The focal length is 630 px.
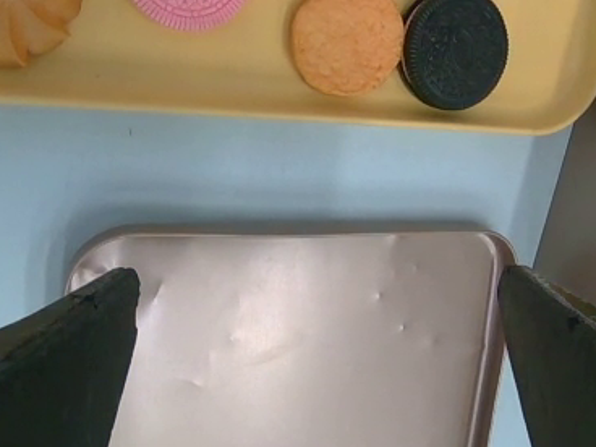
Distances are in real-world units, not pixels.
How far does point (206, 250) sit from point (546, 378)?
142 mm

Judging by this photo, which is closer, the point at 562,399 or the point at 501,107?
the point at 562,399

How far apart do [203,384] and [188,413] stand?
1.3cm

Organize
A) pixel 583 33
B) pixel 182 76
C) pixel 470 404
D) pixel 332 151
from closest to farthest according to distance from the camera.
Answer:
pixel 182 76 < pixel 332 151 < pixel 583 33 < pixel 470 404

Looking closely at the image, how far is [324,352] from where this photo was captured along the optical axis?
0.261m

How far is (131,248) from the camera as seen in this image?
0.734 feet

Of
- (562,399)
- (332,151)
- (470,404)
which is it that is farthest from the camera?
(470,404)

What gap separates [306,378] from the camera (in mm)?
261

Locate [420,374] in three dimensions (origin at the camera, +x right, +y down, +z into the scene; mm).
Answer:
(55, 67, 282)

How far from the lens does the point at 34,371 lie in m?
0.099

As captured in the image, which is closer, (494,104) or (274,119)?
(274,119)

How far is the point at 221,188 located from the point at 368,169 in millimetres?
60

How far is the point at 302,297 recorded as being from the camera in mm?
251

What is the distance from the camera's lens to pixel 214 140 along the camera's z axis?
228mm

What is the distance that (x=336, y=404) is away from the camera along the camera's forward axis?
270mm

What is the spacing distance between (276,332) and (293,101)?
0.297 ft

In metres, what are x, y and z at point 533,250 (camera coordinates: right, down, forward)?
(0.110, 0.012, 0.290)

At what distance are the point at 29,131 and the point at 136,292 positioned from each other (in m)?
0.086

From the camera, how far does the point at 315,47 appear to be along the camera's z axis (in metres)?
0.222

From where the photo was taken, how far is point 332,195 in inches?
9.79

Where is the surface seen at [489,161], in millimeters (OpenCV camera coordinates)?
(83, -27, 270)

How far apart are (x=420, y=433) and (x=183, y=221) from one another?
0.491 ft

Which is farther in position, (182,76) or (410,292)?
(410,292)
